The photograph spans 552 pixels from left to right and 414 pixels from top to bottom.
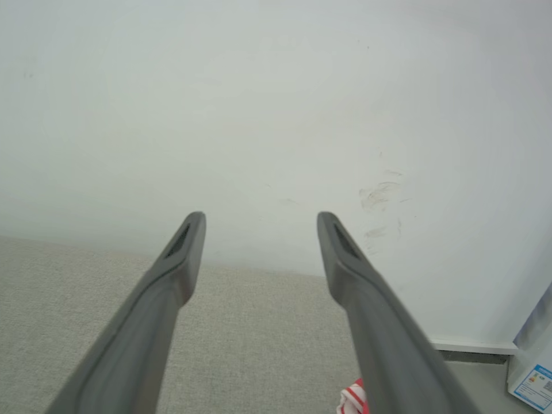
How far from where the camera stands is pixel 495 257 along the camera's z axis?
0.71 metres

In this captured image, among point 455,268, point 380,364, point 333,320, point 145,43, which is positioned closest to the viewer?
point 380,364

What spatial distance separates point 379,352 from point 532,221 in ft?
2.76

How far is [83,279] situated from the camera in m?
0.37

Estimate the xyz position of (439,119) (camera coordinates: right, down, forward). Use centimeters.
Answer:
(32.5, -17.4, 57.5)

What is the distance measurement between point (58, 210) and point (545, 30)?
1.05 m

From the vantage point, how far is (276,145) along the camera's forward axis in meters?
0.57

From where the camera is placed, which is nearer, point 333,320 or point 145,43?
point 333,320

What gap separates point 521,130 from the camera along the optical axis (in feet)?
1.94

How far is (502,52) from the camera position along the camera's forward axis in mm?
532

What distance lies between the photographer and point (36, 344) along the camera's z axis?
0.864ft

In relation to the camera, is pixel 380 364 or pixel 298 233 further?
pixel 298 233

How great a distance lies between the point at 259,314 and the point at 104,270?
0.779ft

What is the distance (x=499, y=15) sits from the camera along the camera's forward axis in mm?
509

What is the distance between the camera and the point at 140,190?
1.945 ft

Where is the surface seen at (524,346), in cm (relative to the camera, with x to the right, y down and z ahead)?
(70.0, 39.3, 80.6)

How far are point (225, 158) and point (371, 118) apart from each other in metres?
0.30

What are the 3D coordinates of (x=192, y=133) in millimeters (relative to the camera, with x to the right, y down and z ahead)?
(-168, -148, 556)

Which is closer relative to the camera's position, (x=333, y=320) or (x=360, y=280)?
(x=360, y=280)

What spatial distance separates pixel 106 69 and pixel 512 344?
4.086 ft

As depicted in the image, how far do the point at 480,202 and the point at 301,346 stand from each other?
555mm

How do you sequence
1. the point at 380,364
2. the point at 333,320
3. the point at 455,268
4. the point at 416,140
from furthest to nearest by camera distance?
the point at 455,268, the point at 416,140, the point at 333,320, the point at 380,364

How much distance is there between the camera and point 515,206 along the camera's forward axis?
658 mm
